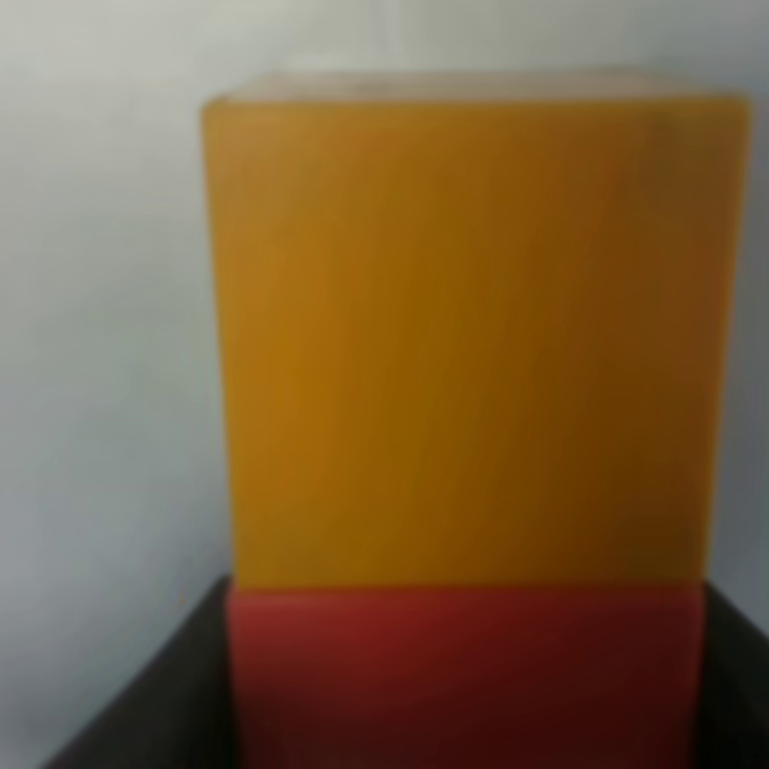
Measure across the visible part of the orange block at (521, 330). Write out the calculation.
Actual size: about 4.2 cm
Endpoints: (222, 332), (724, 329)
Apparent size = sqrt((724 - 222)^2 + (332 - 329)^2) = 502 px
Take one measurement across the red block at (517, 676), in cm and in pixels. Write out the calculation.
Actual size: about 4.4 cm
Endpoints: (233, 676), (697, 676)
Apparent size = 697 - 233 = 464 px
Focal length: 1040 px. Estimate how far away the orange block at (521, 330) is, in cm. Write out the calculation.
Depth = focal length * actual size / apparent size = 1040 * 4.2 / 502 = 8.7 cm
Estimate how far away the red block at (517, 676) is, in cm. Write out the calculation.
Depth = focal length * actual size / apparent size = 1040 * 4.4 / 464 = 9.9 cm
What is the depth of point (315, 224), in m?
0.086
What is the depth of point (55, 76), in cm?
11.8
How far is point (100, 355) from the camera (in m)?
0.127
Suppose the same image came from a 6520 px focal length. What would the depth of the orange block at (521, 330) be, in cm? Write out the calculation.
Depth = focal length * actual size / apparent size = 6520 * 4.2 / 502 = 54.5 cm
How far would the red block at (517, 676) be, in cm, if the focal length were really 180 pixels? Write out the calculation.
Depth = focal length * actual size / apparent size = 180 * 4.4 / 464 = 1.7 cm
